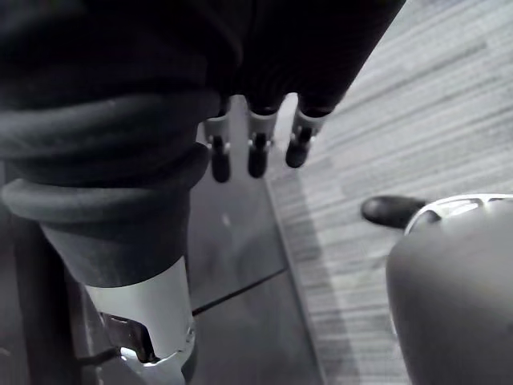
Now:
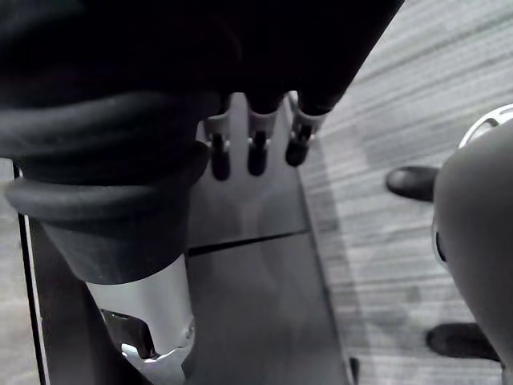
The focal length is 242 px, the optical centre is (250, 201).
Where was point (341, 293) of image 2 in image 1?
[328, 322]
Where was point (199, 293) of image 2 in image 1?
hidden
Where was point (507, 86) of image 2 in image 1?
[465, 119]
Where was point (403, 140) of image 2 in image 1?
[374, 171]
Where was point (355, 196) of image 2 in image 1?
[335, 225]
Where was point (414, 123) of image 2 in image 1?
[383, 155]
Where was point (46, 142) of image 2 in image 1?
on the gripper
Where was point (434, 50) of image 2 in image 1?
[395, 89]
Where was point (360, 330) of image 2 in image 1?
[349, 359]
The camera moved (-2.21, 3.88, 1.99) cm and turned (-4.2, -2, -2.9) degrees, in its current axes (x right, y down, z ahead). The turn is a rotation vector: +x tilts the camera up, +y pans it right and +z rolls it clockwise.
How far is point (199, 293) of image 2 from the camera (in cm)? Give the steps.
Match in image 1: hidden, so can't triangulate
Estimated depth ≈ 20.5 cm
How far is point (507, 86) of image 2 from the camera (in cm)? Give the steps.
Match in image 1: (465, 119)
Lens distortion: too large to triangulate
Estimated depth ≈ 45.8 cm
